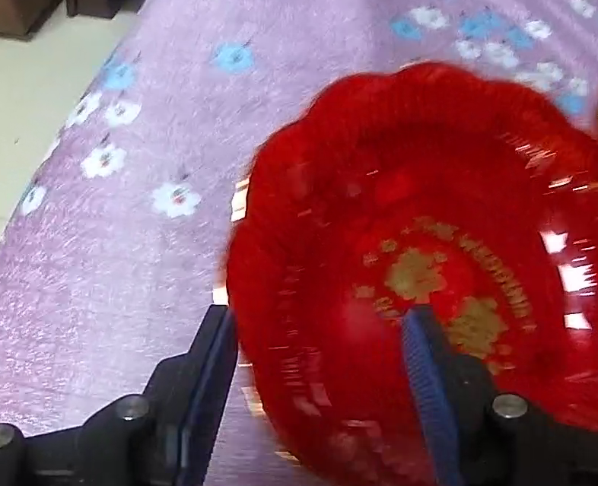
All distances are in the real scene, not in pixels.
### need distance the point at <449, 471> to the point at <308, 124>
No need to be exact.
approx. 15 cm

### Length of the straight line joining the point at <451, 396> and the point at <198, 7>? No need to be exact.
approx. 27 cm

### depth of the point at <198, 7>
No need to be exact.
approx. 26 cm

